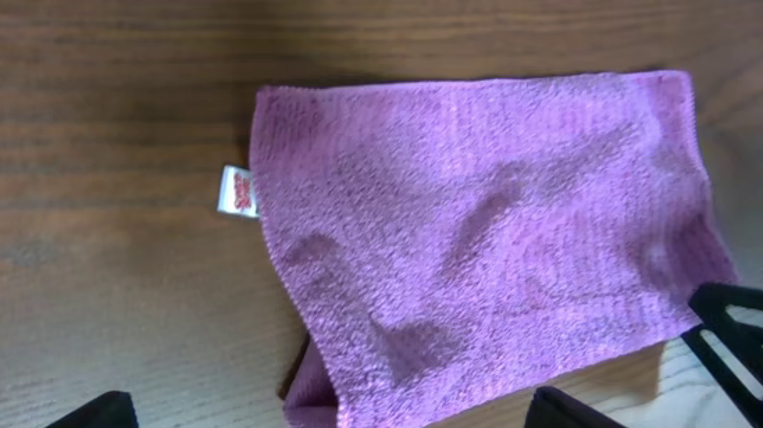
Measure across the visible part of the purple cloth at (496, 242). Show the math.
Real span ≈ 16.8 cm
Endpoints: (475, 82), (516, 389)
Span in pixels = √((516 − 475)² + (389 − 82)²) = 310 px
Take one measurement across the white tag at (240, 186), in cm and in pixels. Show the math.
Real span ≈ 2.0 cm
Endpoints: (237, 214), (243, 170)
Span in pixels = √((243 − 237)² + (214 − 170)²) = 44 px
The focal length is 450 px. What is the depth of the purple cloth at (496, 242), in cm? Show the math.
Depth = focal length × real span ÷ span in pixels = 450 × 16.8 ÷ 310 = 24.4 cm
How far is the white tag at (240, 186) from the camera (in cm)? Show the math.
Depth = focal length × real span ÷ span in pixels = 450 × 2.0 ÷ 44 = 20.5 cm
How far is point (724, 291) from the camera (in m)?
0.222
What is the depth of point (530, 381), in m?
0.247
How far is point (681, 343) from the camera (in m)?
0.305
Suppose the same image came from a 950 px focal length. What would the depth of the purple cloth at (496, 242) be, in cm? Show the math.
Depth = focal length × real span ÷ span in pixels = 950 × 16.8 ÷ 310 = 51.5 cm
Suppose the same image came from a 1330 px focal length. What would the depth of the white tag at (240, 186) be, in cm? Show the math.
Depth = focal length × real span ÷ span in pixels = 1330 × 2.0 ÷ 44 = 60.5 cm
